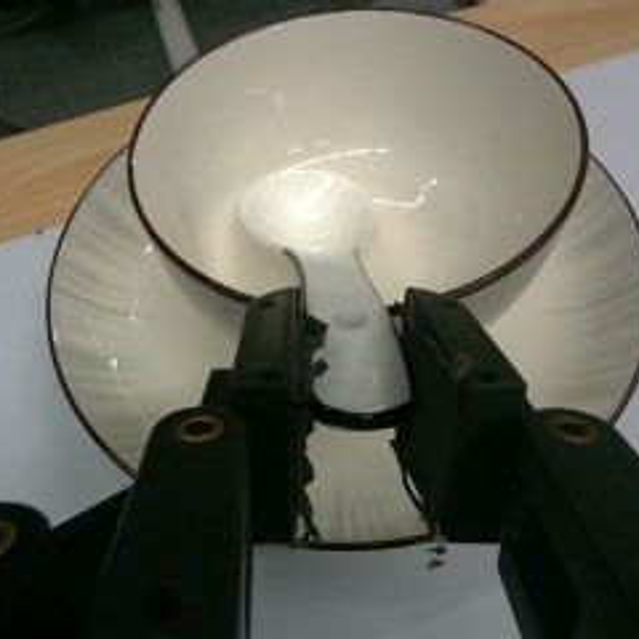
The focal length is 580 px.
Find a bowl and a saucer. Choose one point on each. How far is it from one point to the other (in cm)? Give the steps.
Bowl: at (398, 99), depth ≈ 18.3 cm
Saucer: at (142, 326), depth ≈ 18.9 cm
Difference in the image plane ≈ 10.9 cm
Depth difference = 18.9 - 18.3 = 0.6 cm
Distance = √(difference in the image plane² + depth difference²) = √(10.9² + 0.6²) = 10.9 cm
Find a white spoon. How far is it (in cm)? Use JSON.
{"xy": [371, 387], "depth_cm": 9.8}
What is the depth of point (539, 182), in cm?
15.0
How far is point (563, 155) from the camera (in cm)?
14.1
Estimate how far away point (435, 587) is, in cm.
15.3
